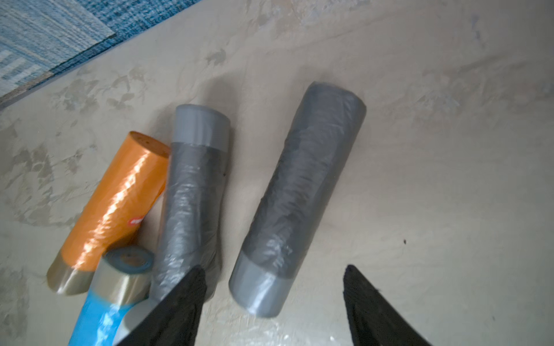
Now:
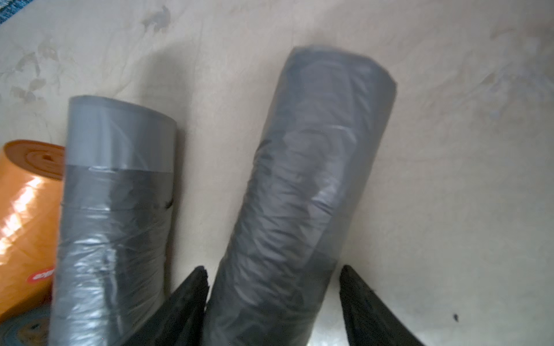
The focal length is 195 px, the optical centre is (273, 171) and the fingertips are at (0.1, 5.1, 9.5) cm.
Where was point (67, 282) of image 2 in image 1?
[175, 208]
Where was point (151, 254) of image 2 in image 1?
[216, 201]
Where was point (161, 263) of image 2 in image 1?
[218, 212]
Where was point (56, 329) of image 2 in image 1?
[167, 235]
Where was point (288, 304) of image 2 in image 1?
[304, 215]
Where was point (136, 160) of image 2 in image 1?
[213, 141]
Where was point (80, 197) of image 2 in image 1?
[185, 160]
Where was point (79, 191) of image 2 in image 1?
[184, 156]
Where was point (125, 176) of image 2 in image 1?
[208, 150]
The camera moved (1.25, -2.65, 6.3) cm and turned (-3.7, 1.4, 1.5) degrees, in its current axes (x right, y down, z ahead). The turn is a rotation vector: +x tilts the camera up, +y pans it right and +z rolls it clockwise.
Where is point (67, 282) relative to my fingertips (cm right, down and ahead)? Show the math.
In image 1: (175, 208)
Lens distortion: small
With the camera's turn undone = (175, 208) rotated by (3.7, -1.4, -1.5) degrees = (171, 198)
Parallax in x = 171 - 67 = 104 px
Pixels from centre = 171 - 273 = -102 px
Depth = (focal length × move right - pixels from centre × move ahead) / parallax = (195 × 1.25 - (-102) × 6.3) / 104 = (243.75 - (-642.6)) / 104 = 886.35 / 104 = 8.5 cm
Right of the camera ≈ -9.1 cm
Down from the camera ≈ 4.5 cm
From the fingertips = (right, down, depth) - fingertips = (-9.1, 4.5, 8.5) - (0.1, 5.1, 9.5) = (-9.2, -0.6, -1.0) cm
Is that point where the fingertips would close? no
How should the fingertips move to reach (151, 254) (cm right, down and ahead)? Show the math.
In image 1: (216, 201)
Lens distortion: small
With the camera's turn undone = (216, 201) rotated by (3.7, -1.4, -1.5) degrees = (212, 190)
Parallax in y = 190 - 254 = -64 px
Pixels from centre = 190 - 171 = 19 px
Depth = (focal length × move down - pixels from centre × move ahead) / parallax = (195 × (-2.65) - 19 × 6.3) / (-64) = (-516.75 - 119.7) / (-64) = -636.45 / (-64) = 9.9 cm
Right of the camera ≈ -6.2 cm
Down from the camera ≈ 3.9 cm
From the fingertips = (right, down, depth) - fingertips = (-6.2, 3.9, 9.9) - (0.1, 5.1, 9.5) = (-6.3, -1.2, 0.4) cm
Is that point where the fingertips would close? no
